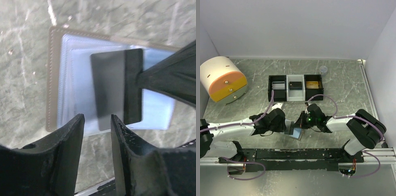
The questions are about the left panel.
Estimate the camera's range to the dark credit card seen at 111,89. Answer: ~18 centimetres
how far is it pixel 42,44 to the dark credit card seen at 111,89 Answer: ~8 centimetres
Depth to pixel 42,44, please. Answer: ~15 centimetres
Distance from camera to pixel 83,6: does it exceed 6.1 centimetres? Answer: yes
